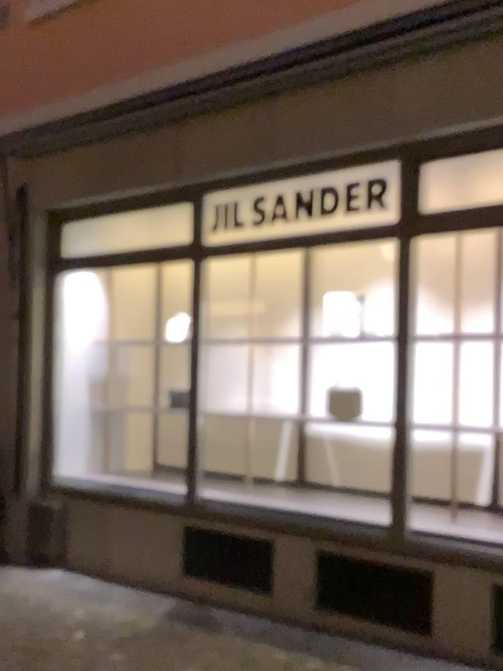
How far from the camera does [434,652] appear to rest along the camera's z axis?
15.2 ft

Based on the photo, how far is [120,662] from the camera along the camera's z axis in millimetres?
4487

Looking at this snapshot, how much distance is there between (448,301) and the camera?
4964 millimetres

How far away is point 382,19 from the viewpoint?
4.83m

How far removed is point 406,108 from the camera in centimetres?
485

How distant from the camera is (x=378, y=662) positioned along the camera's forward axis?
448cm

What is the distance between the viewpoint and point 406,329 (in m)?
4.98
